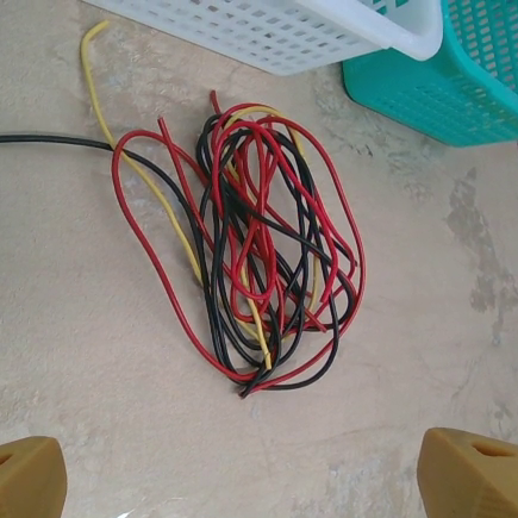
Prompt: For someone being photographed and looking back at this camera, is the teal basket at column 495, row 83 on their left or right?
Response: left

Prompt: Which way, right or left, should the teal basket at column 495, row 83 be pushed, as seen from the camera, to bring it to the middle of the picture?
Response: left

